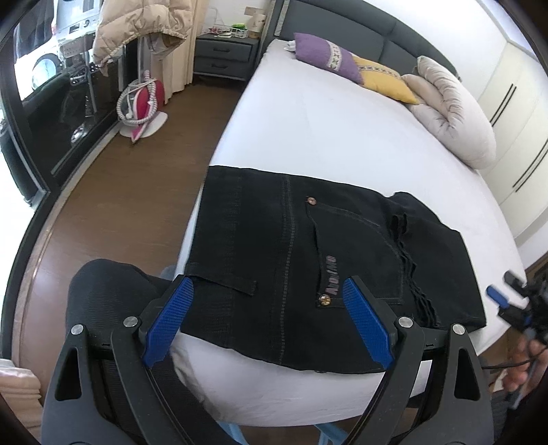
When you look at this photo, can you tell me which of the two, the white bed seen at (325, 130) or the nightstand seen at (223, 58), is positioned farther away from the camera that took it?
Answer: nightstand
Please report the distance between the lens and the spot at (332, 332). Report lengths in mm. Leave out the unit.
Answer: 180
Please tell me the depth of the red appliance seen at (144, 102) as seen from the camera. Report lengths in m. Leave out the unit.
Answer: 0.811
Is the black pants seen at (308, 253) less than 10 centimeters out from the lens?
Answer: no
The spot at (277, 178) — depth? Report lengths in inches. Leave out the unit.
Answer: 10.9
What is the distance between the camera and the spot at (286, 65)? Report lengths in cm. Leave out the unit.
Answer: 76.6
